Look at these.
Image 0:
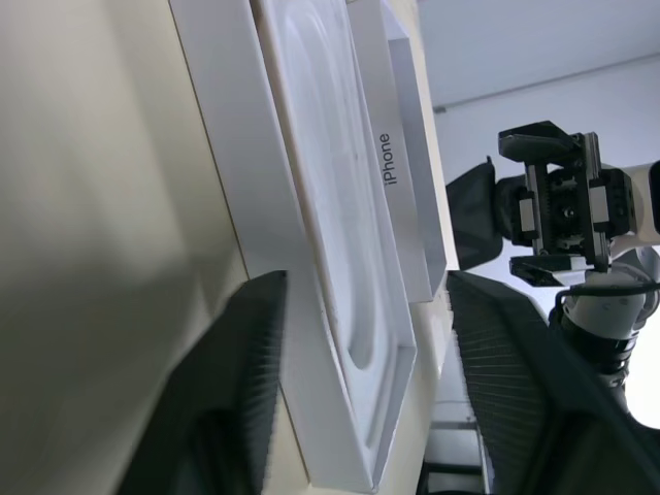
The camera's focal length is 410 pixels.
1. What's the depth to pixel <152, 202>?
9.2cm
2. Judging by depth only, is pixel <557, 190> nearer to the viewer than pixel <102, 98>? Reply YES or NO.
NO
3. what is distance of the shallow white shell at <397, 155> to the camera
24.3cm
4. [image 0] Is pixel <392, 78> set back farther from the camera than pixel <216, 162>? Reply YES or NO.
YES
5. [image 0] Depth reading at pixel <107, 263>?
8.1cm
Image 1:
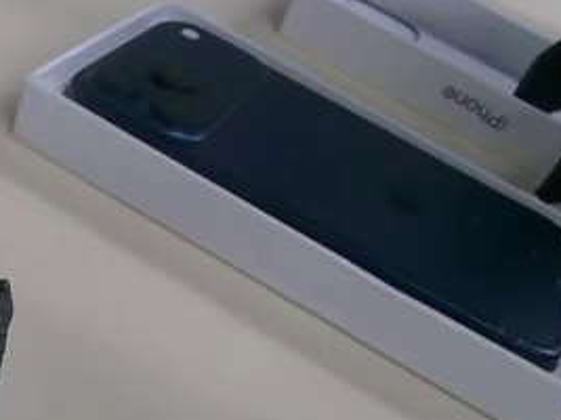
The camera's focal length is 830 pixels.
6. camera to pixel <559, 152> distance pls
36.2cm
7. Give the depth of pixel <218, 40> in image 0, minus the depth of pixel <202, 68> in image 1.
-16.9cm
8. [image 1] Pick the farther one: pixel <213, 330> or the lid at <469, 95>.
The lid at <469, 95>
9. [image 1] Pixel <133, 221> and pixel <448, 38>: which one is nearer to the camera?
Pixel <133, 221>
